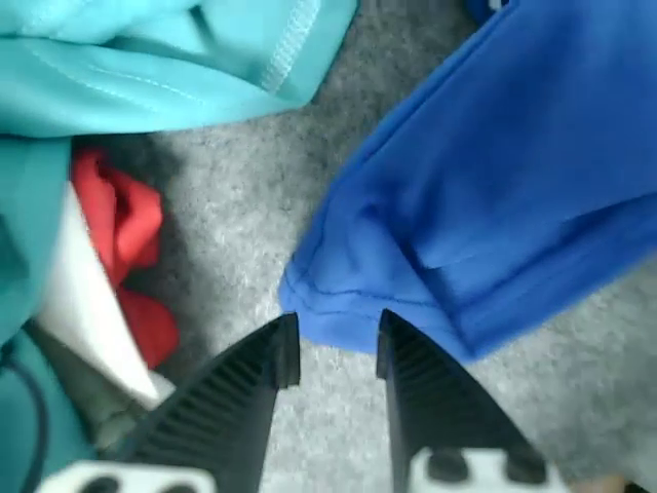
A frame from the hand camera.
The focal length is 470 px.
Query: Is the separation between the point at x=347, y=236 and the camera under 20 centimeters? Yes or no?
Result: yes
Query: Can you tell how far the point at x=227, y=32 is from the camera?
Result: 12.1 centimeters
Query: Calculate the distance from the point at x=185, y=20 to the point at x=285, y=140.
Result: 3.9 centimeters
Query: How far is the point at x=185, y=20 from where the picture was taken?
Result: 11.9 centimeters
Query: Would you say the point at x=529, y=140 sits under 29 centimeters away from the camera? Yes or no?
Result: yes
